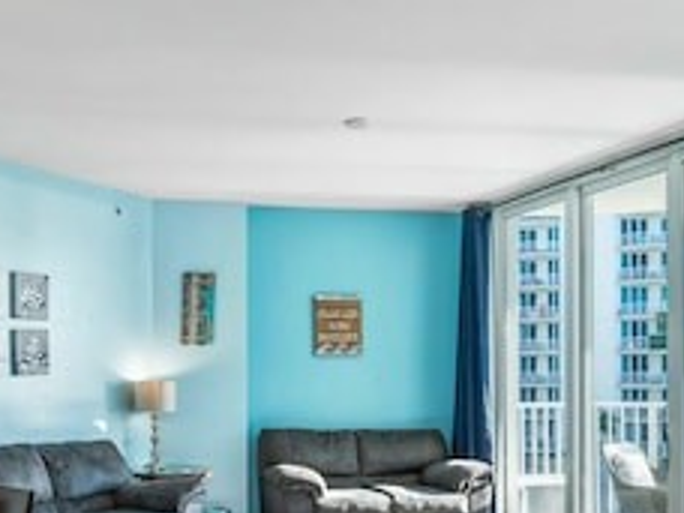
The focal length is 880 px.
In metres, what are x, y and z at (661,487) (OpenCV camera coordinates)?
(1.82, 1.38, 5.48)

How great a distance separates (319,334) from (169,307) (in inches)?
48.3

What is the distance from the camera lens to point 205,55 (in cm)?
377

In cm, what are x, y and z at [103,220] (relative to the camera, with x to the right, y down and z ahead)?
(-169, -26, 616)

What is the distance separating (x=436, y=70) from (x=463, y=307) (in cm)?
321

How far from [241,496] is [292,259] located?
6.24 feet

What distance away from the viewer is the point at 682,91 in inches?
182

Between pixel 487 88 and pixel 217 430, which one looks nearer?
pixel 487 88

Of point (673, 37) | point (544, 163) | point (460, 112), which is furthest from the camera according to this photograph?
point (544, 163)

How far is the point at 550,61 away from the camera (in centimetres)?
409

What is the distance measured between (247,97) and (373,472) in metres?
3.42

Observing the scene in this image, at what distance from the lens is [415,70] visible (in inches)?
162

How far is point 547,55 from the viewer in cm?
402

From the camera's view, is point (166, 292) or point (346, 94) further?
point (166, 292)

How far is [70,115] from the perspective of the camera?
176 inches

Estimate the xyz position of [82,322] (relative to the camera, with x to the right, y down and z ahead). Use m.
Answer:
(-1.78, 0.44, 5.87)

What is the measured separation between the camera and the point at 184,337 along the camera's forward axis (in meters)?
6.60

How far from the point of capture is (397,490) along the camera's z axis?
629 centimetres

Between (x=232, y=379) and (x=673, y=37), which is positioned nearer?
(x=673, y=37)

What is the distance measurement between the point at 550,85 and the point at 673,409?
6.51 feet

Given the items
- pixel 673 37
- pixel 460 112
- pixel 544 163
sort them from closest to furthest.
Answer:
pixel 673 37
pixel 460 112
pixel 544 163

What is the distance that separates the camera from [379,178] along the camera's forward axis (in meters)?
6.19

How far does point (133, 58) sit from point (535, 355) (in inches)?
161
